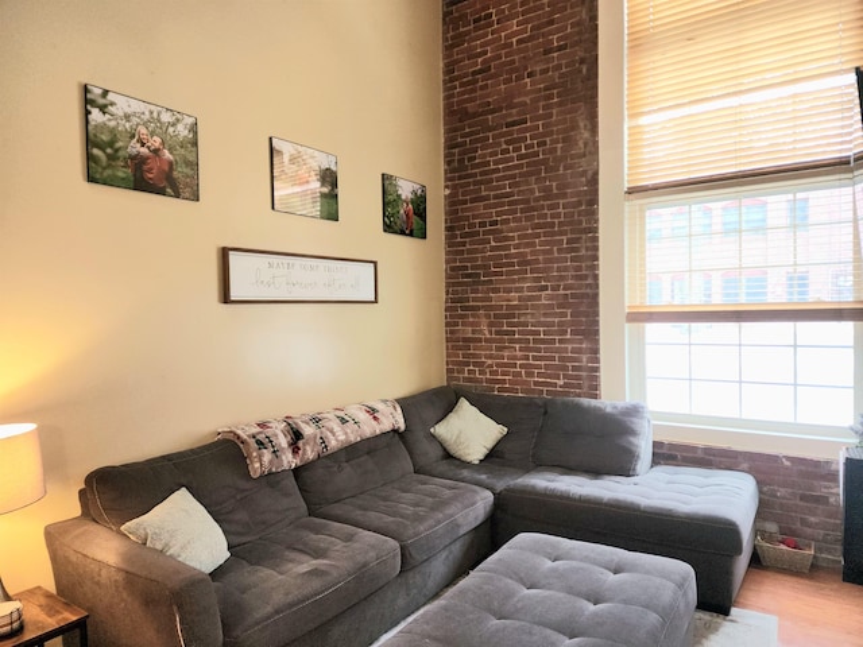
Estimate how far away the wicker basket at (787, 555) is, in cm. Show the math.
Edge pixels: (754, 546), (814, 557)
True span ≈ 33.7 cm
Apparent span = √((814 − 754)² + (557 − 546)²) = 61 px
Focal length ≈ 570 px
Depth = focal length × true span / apparent span = 570 × 33.7 / 61 = 314.9 cm
